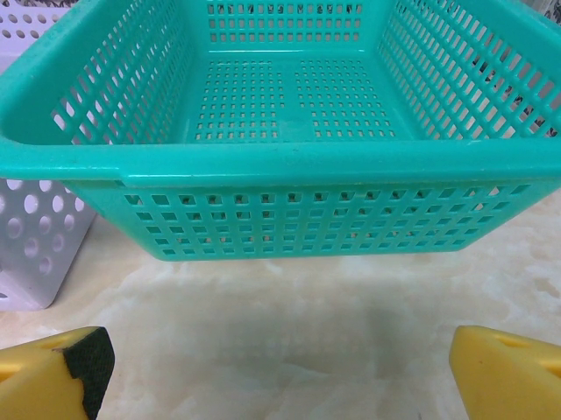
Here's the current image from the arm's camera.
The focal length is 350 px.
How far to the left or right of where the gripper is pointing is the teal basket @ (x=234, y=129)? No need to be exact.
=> left by 4 centimeters
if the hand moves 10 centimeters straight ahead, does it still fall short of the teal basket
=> yes
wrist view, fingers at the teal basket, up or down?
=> up
